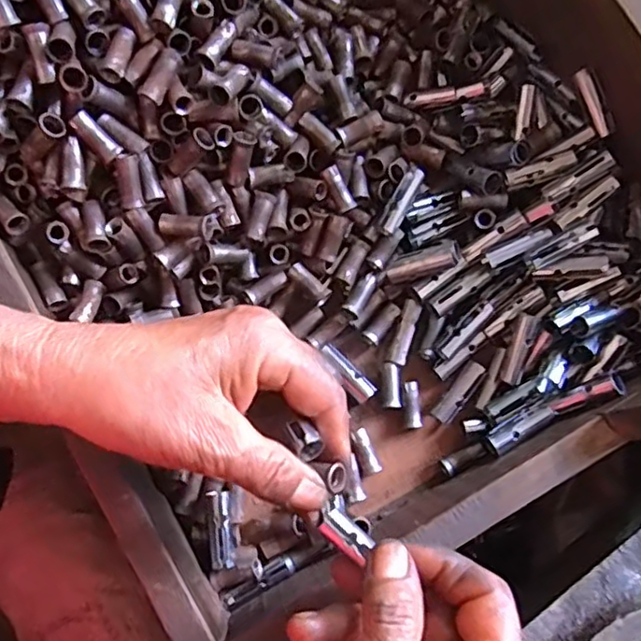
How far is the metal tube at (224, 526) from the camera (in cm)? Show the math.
Edges: (219, 490), (225, 570)
Physical span ~ 4.0 cm
Span in pixels = sqrt((225 - 219)**2 + (570 - 490)**2) = 80 px
Focal length ~ 630 px
Distance = focal length * physical span / span in pixels = 630 * 4.0 / 80 = 31.5 cm
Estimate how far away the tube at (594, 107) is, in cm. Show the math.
Edges: (579, 70), (608, 136)
Physical span ~ 3.8 cm
Span in pixels = sqrt((608 - 579)**2 + (136 - 70)**2) = 72 px
Distance = focal length * physical span / span in pixels = 630 * 3.8 / 72 = 33.2 cm
